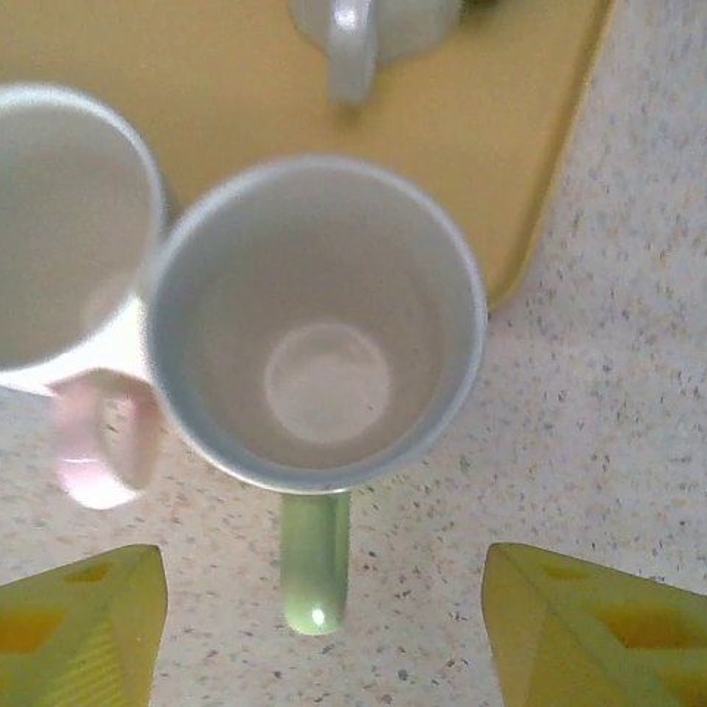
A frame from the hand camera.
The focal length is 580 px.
To aim the arm at the pink-handled mug at pixel x=11, y=236, jog it 10.5 centimetres left and 2.4 centimetres up.
To land the fingertips on the tray at pixel x=211, y=61, translate the gripper 5.1 centimetres left, 7.9 centimetres up and 23.6 centimetres forward.
Along the tool axis, the green-handled mug at pixel x=320, y=332 sits beyond the tool tip by 15.3 centimetres.
The along-axis distance from the fingertips to the pink-handled mug at pixel x=11, y=236 works out to 12.5 centimetres.
